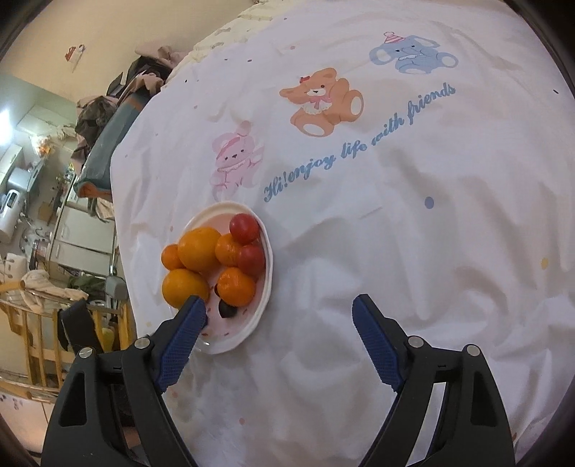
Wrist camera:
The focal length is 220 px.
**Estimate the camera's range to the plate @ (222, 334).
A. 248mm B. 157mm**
A. 248mm

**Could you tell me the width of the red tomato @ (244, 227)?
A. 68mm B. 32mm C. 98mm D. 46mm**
B. 32mm

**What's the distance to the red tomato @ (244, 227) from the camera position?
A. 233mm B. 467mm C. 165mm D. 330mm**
A. 233mm

